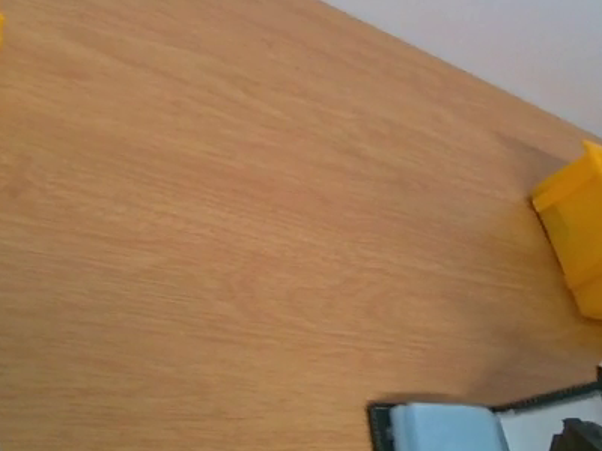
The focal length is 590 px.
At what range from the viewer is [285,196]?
0.410 meters

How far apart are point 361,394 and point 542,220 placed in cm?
35.3

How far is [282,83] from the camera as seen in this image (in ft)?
1.593

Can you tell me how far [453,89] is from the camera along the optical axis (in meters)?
0.674

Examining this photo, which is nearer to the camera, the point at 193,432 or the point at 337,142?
the point at 193,432

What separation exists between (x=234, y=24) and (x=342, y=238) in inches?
8.24

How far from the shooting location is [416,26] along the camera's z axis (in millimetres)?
663

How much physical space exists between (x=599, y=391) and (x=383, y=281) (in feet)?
0.487

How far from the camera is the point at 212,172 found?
0.382m

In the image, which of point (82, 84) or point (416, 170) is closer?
point (82, 84)

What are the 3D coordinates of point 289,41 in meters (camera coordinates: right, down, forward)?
(-0.011, -0.164, 0.529)

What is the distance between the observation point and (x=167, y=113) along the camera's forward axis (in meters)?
0.389

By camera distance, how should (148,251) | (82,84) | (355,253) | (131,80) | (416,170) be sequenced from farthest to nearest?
1. (416,170)
2. (355,253)
3. (131,80)
4. (82,84)
5. (148,251)

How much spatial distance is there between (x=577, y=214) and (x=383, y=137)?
207mm

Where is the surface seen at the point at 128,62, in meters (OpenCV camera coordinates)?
(-0.116, -0.110, 0.394)

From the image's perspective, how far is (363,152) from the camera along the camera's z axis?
496 mm

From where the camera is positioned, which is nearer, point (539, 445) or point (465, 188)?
point (539, 445)

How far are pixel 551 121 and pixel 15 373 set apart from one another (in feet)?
2.442

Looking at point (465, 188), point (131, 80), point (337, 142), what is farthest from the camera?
point (465, 188)

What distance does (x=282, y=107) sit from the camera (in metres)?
0.466

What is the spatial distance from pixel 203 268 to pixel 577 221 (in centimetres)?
39.7

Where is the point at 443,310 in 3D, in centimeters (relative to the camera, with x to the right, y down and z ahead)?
(10.5, 6.3, 43.9)

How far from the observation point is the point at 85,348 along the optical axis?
0.882 ft
